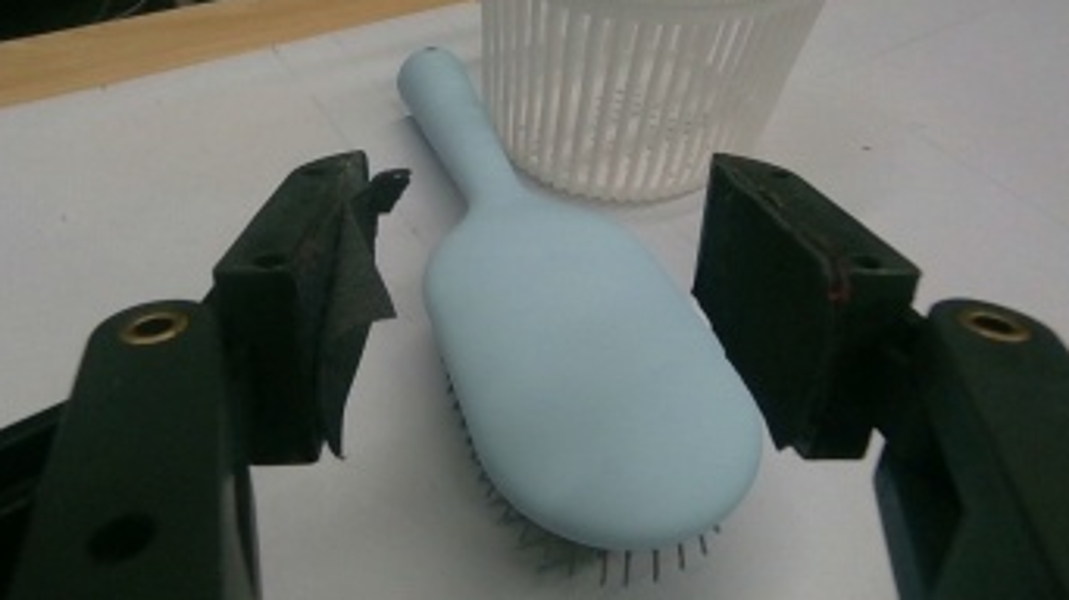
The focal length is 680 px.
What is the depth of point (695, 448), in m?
0.156
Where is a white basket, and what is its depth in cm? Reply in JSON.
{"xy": [676, 70], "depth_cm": 22.4}
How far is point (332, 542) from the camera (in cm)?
17.7
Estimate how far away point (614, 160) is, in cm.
25.5
